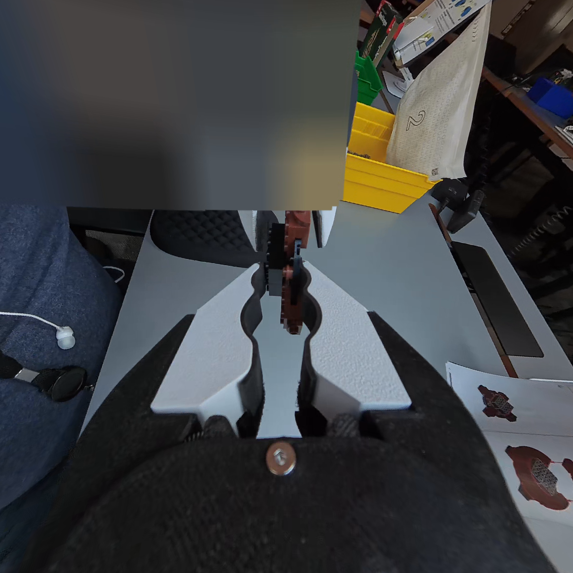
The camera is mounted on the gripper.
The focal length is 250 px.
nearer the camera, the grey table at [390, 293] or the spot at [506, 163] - The grey table at [390, 293]
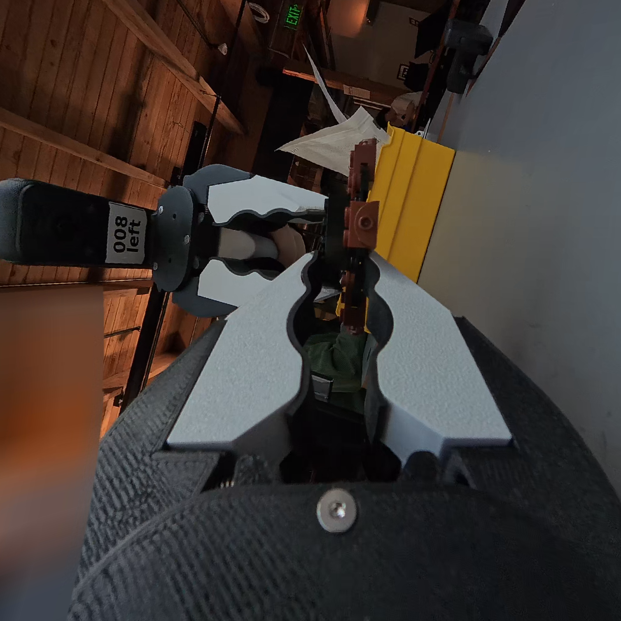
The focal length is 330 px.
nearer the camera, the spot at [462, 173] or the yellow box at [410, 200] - The spot at [462, 173]
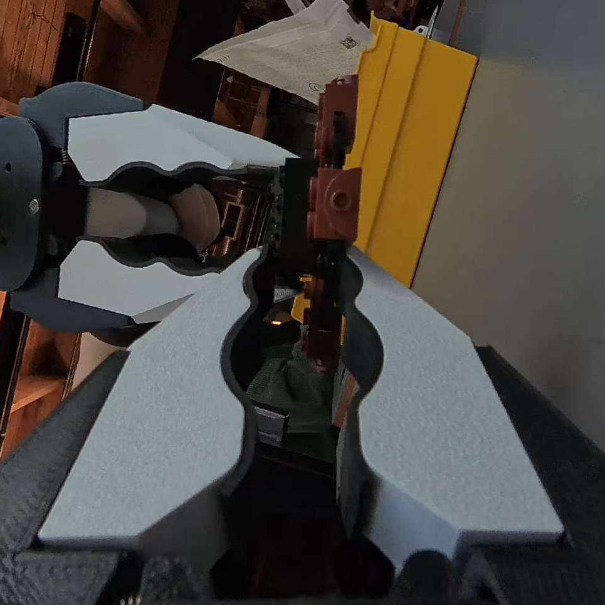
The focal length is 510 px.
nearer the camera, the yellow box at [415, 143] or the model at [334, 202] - The model
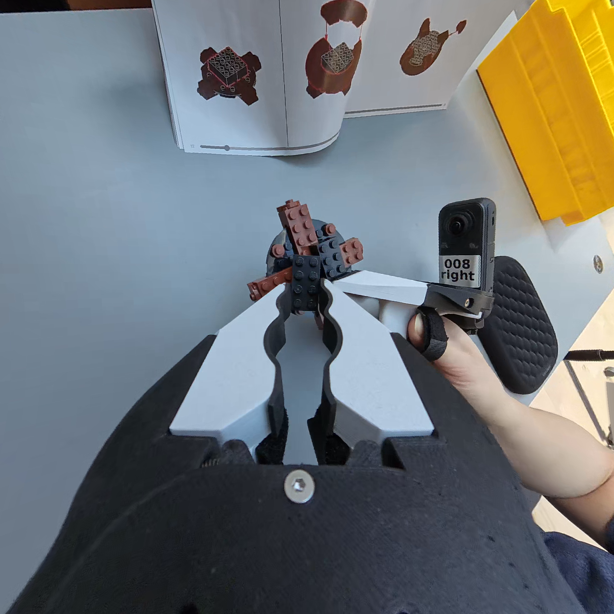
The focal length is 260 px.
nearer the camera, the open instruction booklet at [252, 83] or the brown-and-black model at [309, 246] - The brown-and-black model
